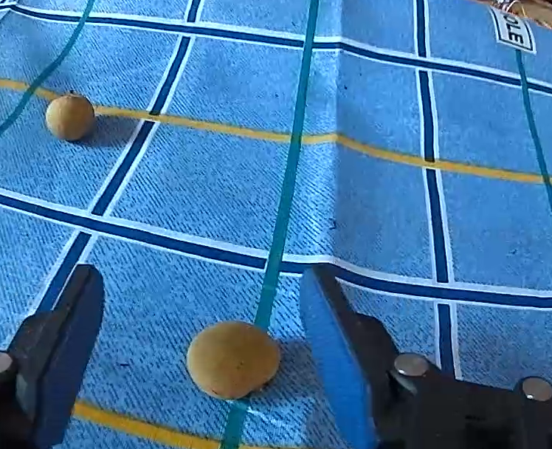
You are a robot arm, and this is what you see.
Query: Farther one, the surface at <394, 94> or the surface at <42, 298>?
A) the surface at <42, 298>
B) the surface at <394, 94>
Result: B
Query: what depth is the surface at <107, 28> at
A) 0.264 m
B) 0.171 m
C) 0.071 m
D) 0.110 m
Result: A
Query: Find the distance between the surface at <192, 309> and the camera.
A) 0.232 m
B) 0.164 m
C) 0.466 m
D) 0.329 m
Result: B
